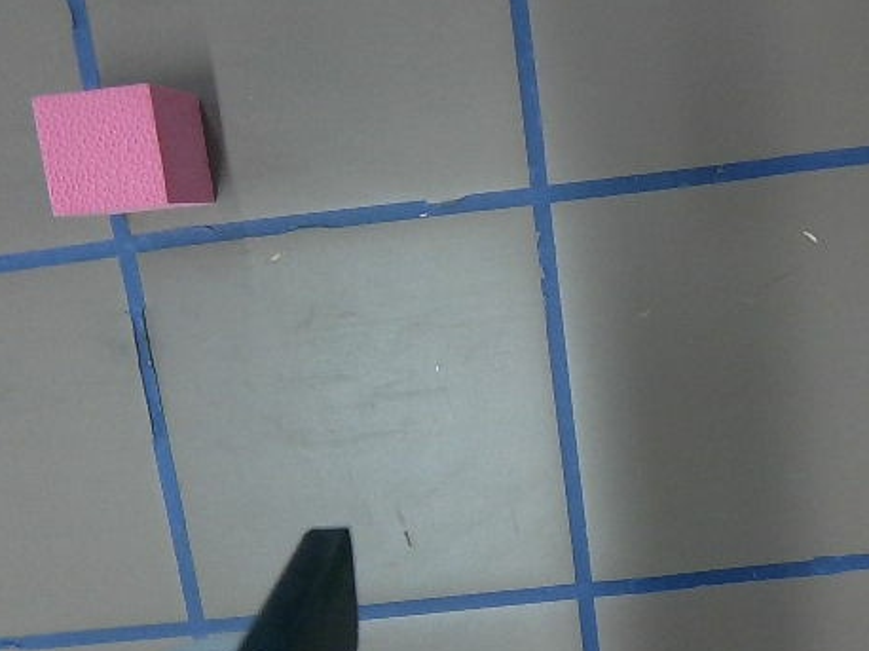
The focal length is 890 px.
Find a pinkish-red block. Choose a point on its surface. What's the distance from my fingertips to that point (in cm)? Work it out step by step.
Where the fingertips would meet: at (620, 540), depth ≈ 15.9 cm
Pinkish-red block: at (122, 150), depth ≈ 44.2 cm
Forward = object depth - fingertip depth = 44.2 - 15.9 = 28.3 cm
Right of the fingertips ≈ -22.8 cm
Down from the fingertips ≈ -12.6 cm
Distance = sqrt(forward^2 + right^2 + down^2) = sqrt(28.3^2 + (-22.8)^2 + (-12.6)^2) = 38.5 cm
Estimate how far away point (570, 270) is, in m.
0.51
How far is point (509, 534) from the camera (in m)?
0.54
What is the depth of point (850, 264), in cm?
50.0
